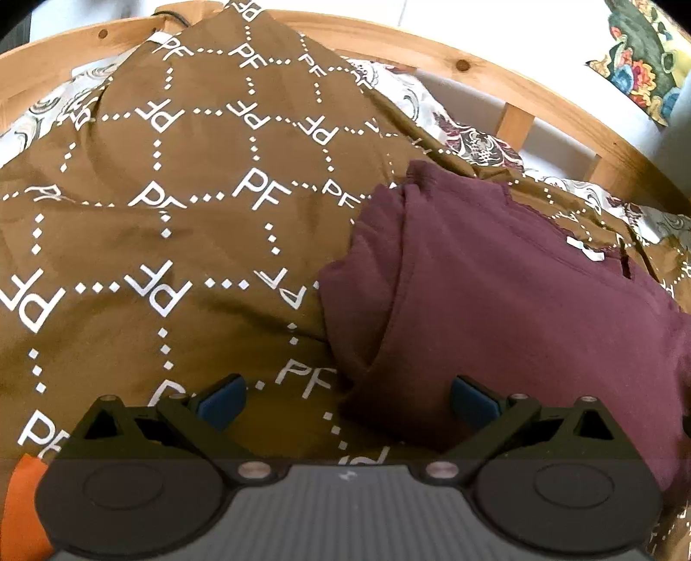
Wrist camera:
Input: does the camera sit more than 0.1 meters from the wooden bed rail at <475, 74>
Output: yes
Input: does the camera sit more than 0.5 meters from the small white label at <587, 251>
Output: no
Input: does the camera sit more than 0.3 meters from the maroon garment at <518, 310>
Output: no
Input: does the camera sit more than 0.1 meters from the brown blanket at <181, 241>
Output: yes
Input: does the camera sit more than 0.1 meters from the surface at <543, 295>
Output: yes
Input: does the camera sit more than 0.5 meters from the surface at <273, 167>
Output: no
